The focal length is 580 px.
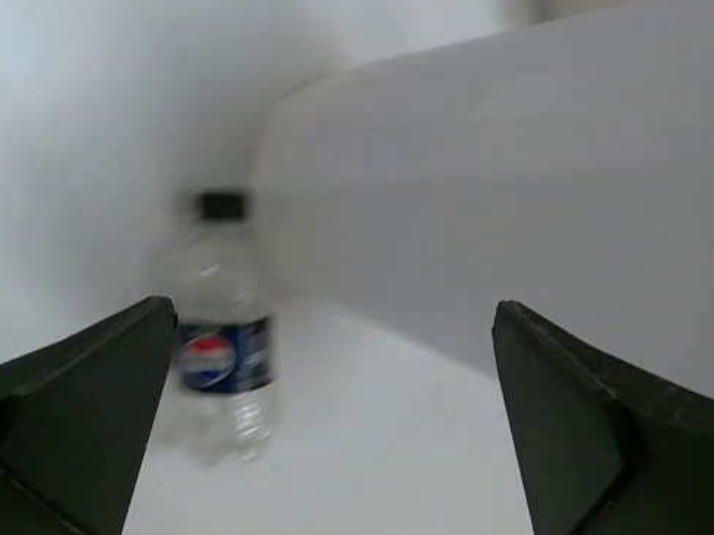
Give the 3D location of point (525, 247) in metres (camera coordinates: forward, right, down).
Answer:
(0.227, 0.067, -0.008)

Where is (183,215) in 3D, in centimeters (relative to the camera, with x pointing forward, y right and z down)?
(35.2, -10.7, -3.2)

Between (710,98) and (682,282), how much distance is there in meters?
0.06

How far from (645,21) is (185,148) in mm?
255

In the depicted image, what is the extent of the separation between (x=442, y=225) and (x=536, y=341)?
5.66 inches

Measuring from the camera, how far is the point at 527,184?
0.726 feet

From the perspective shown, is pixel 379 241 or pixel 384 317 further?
pixel 384 317

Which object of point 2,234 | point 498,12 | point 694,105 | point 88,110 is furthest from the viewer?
point 498,12

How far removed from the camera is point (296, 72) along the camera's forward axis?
1.330 feet

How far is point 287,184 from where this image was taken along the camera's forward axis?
13.23 inches

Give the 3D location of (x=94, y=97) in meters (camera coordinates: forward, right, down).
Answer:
(0.302, -0.141, -0.091)

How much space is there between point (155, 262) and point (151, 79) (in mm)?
107

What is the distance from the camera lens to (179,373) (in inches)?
12.63

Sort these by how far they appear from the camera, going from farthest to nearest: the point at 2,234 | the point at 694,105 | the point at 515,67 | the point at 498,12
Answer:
1. the point at 498,12
2. the point at 2,234
3. the point at 515,67
4. the point at 694,105

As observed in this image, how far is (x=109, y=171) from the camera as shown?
31.3 centimetres

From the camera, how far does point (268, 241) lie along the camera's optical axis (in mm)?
364

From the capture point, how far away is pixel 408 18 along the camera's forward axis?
49.5cm

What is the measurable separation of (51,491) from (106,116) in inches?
10.29

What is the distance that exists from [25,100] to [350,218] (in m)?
0.17

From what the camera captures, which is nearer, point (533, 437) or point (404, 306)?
point (533, 437)

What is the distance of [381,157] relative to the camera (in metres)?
0.28

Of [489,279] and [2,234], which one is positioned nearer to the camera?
[489,279]

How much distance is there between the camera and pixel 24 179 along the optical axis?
0.922ft
